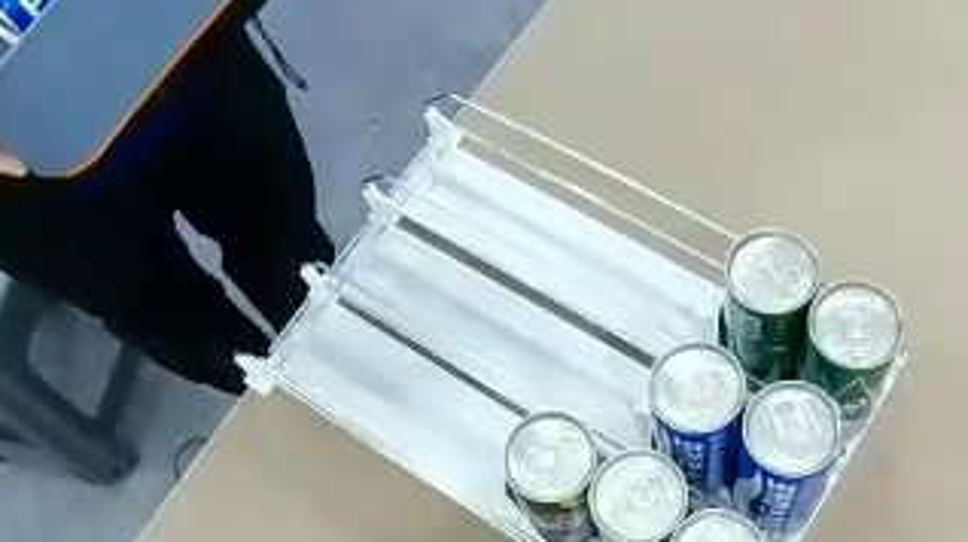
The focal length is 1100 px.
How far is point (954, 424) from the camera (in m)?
0.662
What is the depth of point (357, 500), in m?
0.727
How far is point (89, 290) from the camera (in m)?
1.024
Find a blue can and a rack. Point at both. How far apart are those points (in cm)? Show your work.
Blue can: at (695, 388), depth ≈ 56.1 cm
Rack: at (512, 281), depth ≈ 75.6 cm
Difference in the image plane ≈ 11.3 cm
Depth difference = 75.6 − 56.1 = 19.5 cm
Distance = √(difference in the image plane² + depth difference²) = √(11.3² + 19.5²) = 22.5 cm
